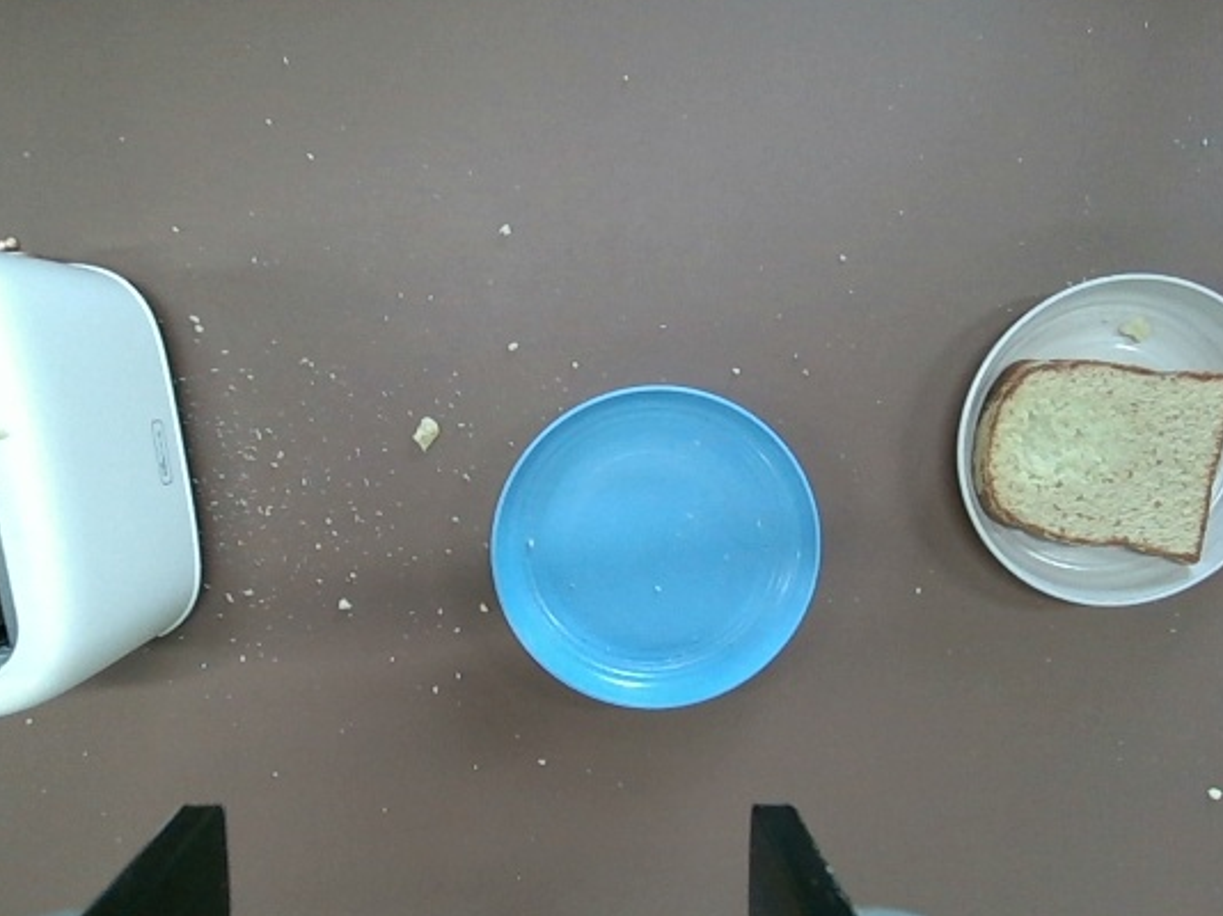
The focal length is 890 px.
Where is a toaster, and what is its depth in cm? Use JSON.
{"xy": [8, 385], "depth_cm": 38.9}
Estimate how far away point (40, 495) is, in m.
0.397
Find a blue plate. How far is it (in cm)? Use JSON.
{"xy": [656, 546], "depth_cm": 55.0}
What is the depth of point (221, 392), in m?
0.546
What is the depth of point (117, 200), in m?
0.531
